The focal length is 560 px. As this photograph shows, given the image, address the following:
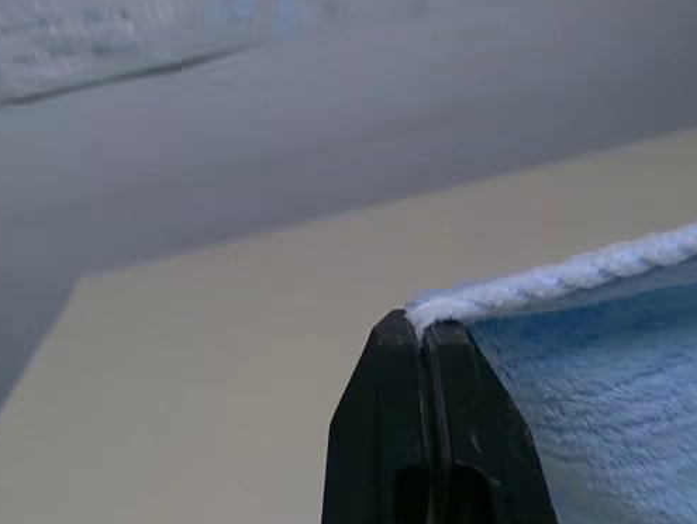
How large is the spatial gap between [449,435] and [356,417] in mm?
14

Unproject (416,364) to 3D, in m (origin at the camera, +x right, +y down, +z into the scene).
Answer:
(0.011, 0.017, 0.094)

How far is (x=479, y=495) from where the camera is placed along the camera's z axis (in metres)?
0.073

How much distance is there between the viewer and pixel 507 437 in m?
0.078

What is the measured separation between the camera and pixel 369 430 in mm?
80

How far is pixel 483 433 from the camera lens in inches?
3.08

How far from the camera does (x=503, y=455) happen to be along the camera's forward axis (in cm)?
7.5

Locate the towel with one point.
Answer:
(672, 379)

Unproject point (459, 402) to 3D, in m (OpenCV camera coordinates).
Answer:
(0.017, 0.021, 0.084)

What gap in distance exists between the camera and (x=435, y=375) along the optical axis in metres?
0.089

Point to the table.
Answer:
(320,273)

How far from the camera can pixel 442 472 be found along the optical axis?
75 mm

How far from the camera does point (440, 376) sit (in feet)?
0.292
